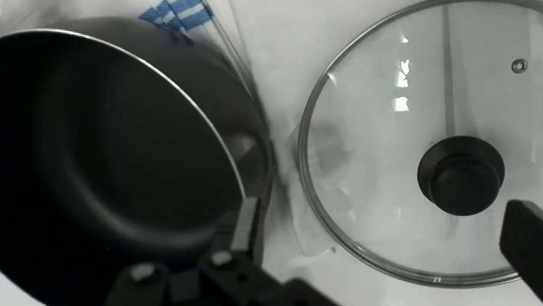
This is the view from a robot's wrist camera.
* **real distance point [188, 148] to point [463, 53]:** 244 mm.
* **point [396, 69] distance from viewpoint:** 332 mm.
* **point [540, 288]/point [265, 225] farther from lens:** Point [265, 225].
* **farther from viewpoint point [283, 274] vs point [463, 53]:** Point [283, 274].
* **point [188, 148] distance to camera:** 407 mm.
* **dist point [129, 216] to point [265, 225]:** 142 mm.
